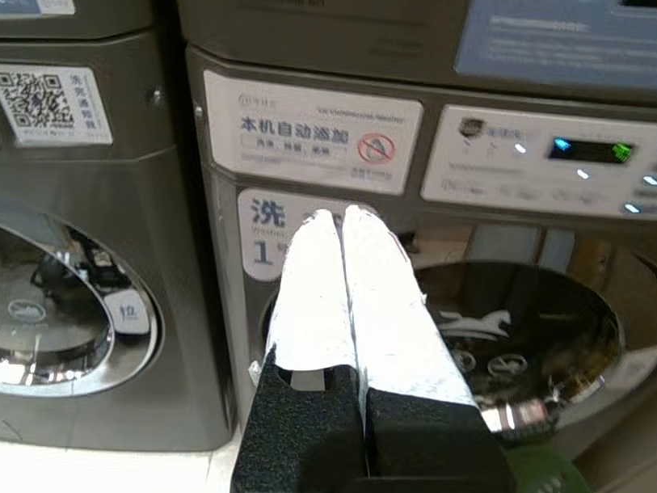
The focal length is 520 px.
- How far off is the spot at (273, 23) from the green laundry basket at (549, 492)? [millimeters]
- approximately 965 millimeters
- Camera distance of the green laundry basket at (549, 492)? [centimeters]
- approximately 98.9 centimeters
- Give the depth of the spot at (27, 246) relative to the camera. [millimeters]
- approximately 656 millimeters
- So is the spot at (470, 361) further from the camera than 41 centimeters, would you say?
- yes
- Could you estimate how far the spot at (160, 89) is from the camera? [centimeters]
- approximately 50.7 centimeters
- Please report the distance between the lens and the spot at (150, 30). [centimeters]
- approximately 46.4 centimeters
